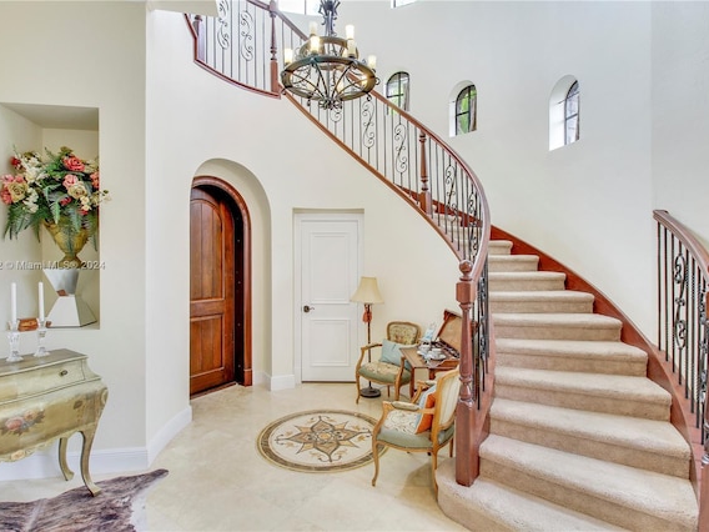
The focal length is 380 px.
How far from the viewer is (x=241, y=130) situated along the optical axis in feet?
14.5

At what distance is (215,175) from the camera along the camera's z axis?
14.7 feet

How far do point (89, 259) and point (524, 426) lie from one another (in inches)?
145

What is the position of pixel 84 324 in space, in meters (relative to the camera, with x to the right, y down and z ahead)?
(-2.15, 0.46, 2.96)

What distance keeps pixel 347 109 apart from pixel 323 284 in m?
2.83

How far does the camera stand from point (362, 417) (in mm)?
3955

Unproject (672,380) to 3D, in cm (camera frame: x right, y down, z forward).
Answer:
(219, 79, 269)

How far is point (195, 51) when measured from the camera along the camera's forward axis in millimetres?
3831

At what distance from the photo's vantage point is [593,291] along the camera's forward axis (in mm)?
3837

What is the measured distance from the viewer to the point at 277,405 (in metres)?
4.27

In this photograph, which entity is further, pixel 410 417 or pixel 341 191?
pixel 341 191

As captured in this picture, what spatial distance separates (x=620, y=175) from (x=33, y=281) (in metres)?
5.23

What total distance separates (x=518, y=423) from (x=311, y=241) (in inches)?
128

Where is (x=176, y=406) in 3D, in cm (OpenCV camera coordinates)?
(-171, 134, 359)

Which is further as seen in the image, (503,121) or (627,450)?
(503,121)

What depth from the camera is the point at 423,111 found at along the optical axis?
5.91 meters

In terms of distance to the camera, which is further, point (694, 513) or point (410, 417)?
point (410, 417)

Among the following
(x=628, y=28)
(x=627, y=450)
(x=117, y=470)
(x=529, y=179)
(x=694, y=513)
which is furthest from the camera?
(x=529, y=179)

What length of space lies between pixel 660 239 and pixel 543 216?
1539 millimetres

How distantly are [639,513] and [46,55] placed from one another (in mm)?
4906

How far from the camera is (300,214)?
197 inches

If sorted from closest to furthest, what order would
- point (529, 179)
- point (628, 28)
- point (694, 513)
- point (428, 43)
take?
point (694, 513) → point (628, 28) → point (529, 179) → point (428, 43)

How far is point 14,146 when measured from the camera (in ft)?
9.56
